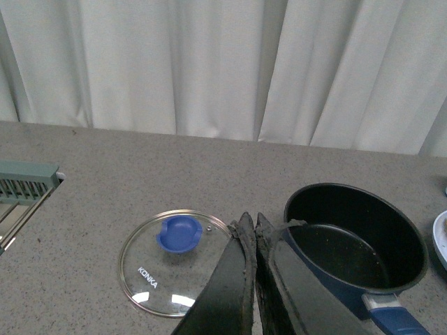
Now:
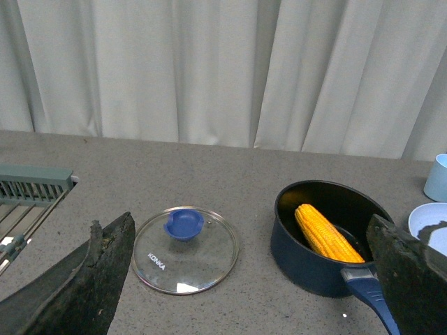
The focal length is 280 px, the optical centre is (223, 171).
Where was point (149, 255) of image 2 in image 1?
[139, 269]
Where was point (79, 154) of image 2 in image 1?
[67, 147]
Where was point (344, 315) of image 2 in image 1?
out of view
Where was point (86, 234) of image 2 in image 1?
[70, 241]
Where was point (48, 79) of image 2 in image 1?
[30, 63]
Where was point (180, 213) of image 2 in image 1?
[175, 220]
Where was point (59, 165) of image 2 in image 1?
[43, 160]
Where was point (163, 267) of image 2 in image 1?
[154, 285]
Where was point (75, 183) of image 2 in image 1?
[61, 180]
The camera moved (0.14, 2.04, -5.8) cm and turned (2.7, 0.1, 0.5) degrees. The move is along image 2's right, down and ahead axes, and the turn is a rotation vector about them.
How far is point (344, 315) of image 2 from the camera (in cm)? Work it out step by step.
Same point in image 1: out of view, so can't triangulate
Estimated depth ≈ 36.6 cm
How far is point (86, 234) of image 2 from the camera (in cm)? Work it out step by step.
Same point in image 1: (70, 241)
Lens distortion: small
With the camera's turn undone = (70, 241) rotated by (-2.7, -0.1, -0.5) degrees = (68, 257)
Shift in y = 257 − 234 = 23 px
Pixels from centre = 257 − 171 = 86 px
Depth = (focal length × move down − pixels from centre × move ahead) ÷ shift = (280 × 2.04 − 86 × (-5.8)) ÷ 23 = (571.2 − (-498.8)) ÷ 23 = 1070 ÷ 23 = 46.5 cm
